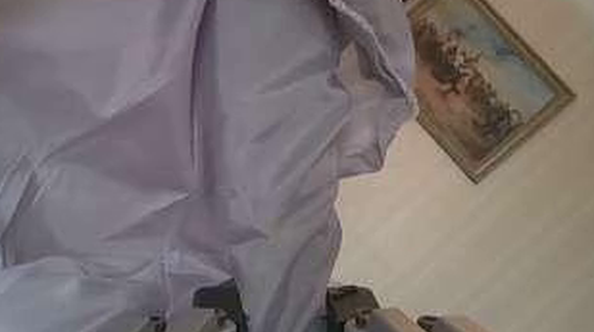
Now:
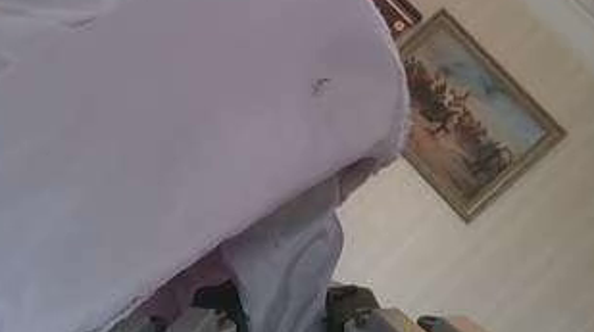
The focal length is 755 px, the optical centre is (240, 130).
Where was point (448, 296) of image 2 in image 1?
[454, 254]
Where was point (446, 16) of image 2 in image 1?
out of view
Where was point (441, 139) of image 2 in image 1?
[451, 100]
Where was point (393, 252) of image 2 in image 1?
[401, 211]
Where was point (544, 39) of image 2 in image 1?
[557, 2]
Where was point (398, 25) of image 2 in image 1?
out of view
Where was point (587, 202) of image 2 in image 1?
out of view
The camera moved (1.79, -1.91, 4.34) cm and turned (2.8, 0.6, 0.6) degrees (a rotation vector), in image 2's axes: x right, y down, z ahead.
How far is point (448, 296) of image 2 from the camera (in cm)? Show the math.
In image 1: (454, 254)
Lens distortion: small
Corrected for the turn = (454, 254) rotated by (-2.8, -0.6, -0.6) degrees = (449, 290)
Disparity in y = 290 - 296 = -6 px, too small to triangulate
Depth: about 345.7 cm
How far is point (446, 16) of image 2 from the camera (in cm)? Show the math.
In image 1: out of view, so can't triangulate
Depth: about 357.0 cm
